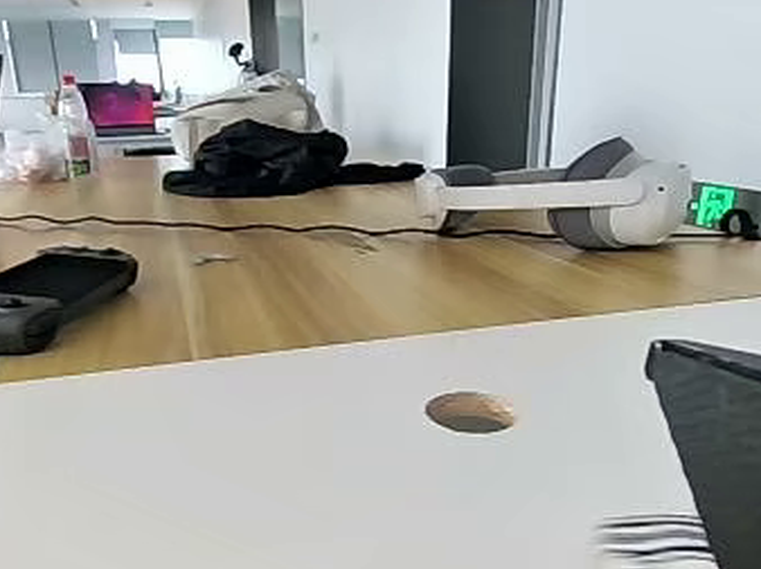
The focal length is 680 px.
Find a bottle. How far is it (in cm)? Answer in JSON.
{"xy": [86, 167], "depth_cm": 142.7}
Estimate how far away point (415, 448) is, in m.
0.332
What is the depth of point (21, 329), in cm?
46.0
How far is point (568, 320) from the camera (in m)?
0.490
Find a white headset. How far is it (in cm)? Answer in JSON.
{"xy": [615, 201], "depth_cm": 66.2}
